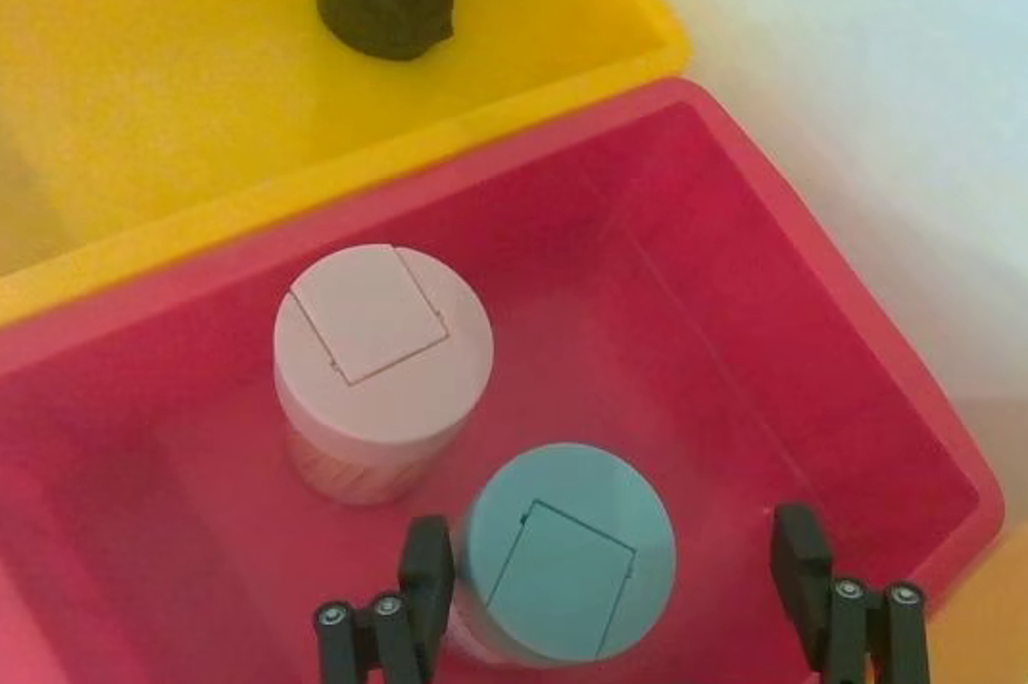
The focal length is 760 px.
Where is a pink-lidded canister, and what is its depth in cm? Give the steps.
Pixel: (383, 337)
Opposite edges: (275, 374), (489, 374)
Apparent span = 489 - 275 = 214 px
Real span ≈ 4.7 cm
Depth = focal length * real span / apparent span = 760 * 4.7 / 214 = 16.7 cm
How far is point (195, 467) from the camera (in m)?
0.224
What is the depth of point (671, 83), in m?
0.251
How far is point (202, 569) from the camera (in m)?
0.217
